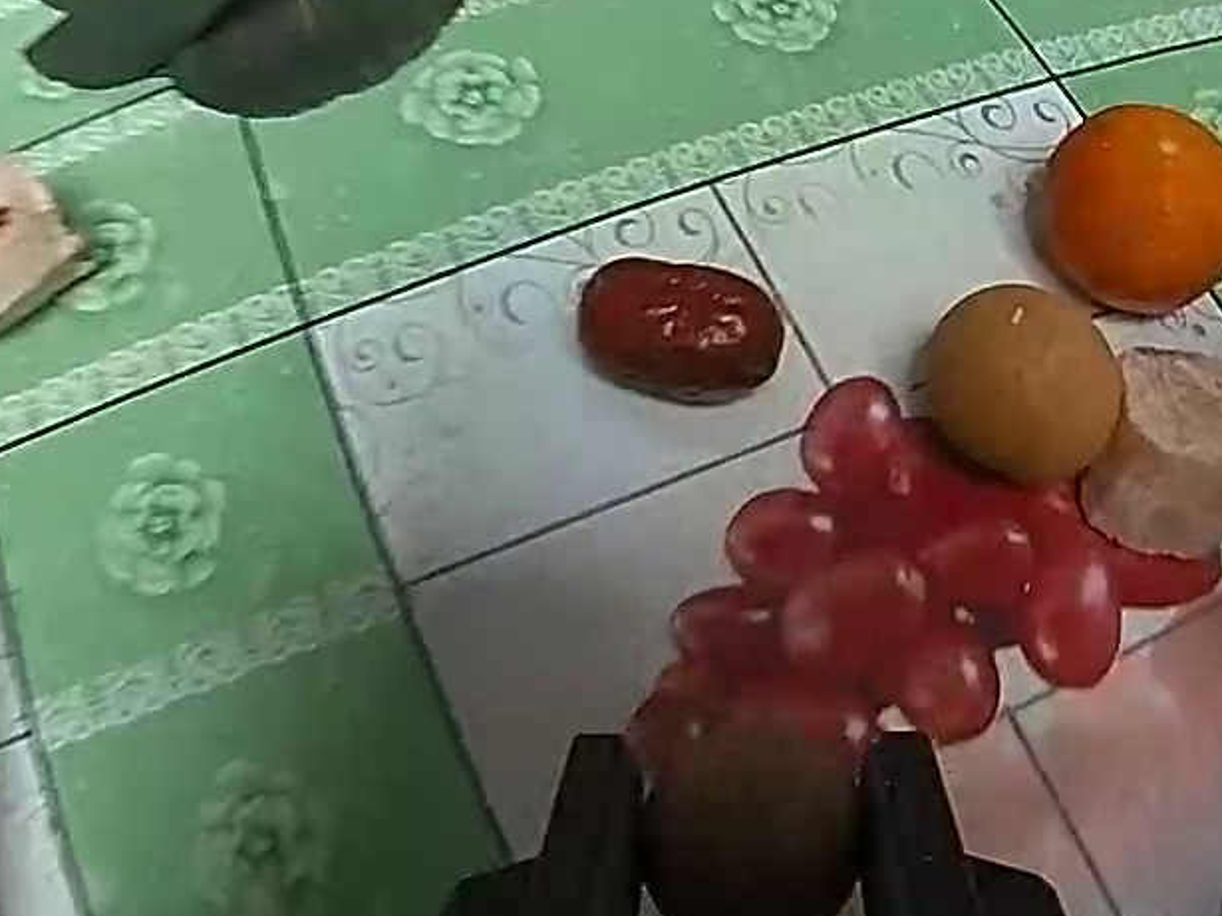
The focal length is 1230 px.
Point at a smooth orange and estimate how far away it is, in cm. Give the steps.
Pixel: (1141, 193)
Endpoints: (1069, 137), (1216, 283)
Apparent size = sqrt((1216 - 1069)^2 + (283 - 137)^2) = 207 px
Actual size: about 3.1 cm
Distance from the camera = focal length * actual size / apparent size = 1230 * 3.1 / 207 = 18.4 cm
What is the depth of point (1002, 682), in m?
0.163
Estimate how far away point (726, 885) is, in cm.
10.9
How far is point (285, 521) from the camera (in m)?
0.165
